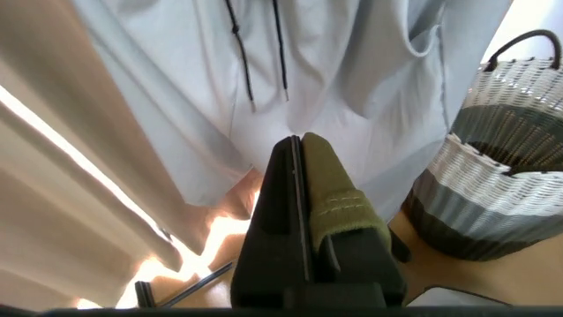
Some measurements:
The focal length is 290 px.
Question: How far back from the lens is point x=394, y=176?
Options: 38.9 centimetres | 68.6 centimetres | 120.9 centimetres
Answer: 38.9 centimetres

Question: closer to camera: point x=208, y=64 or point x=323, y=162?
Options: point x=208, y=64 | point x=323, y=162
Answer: point x=323, y=162

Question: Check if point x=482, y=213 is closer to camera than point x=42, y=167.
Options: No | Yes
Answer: No

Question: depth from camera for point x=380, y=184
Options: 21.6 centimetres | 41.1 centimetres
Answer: 41.1 centimetres

